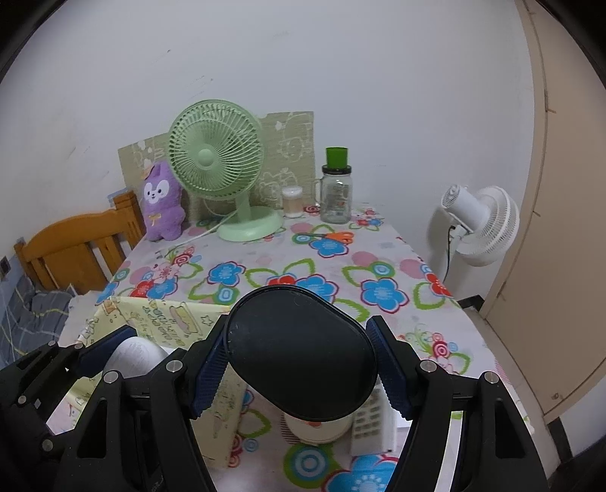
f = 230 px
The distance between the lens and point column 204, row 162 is 38.6 centimetres.
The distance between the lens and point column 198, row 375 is 7.1 centimetres.
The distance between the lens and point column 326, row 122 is 56.5 centimetres.
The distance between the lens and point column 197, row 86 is 45.2 centimetres.
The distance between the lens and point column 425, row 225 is 79.0 centimetres.
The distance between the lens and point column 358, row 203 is 69.3 centimetres.
